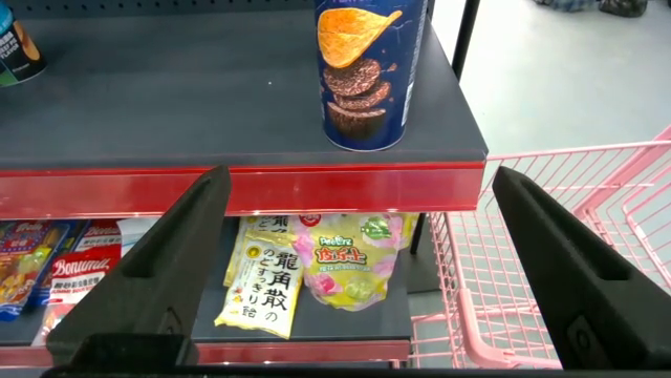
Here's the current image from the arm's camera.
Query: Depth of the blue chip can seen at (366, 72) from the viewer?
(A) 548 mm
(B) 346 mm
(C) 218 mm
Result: (C)
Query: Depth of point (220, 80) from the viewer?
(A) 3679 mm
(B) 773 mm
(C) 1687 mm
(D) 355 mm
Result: (D)
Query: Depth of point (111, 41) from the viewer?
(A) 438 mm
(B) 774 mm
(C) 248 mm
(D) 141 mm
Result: (A)
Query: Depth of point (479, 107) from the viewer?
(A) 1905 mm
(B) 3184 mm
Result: (A)
